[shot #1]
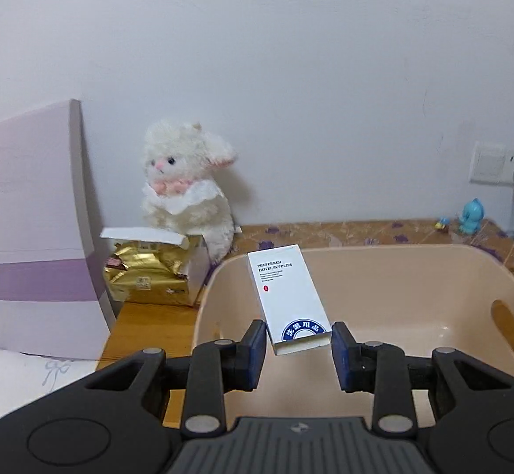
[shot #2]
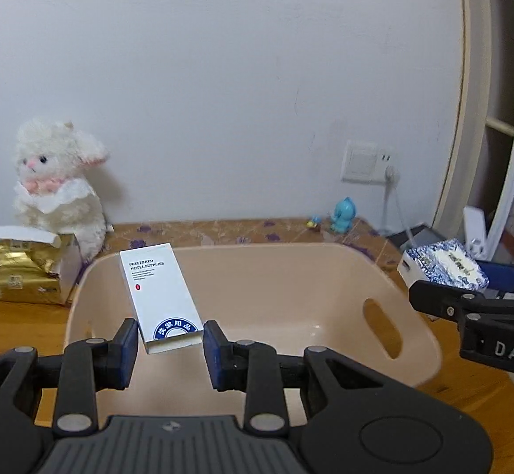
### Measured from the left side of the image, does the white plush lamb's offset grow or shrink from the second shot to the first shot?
grow

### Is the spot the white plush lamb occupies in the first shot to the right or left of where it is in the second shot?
right

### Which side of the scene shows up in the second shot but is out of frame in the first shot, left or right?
right

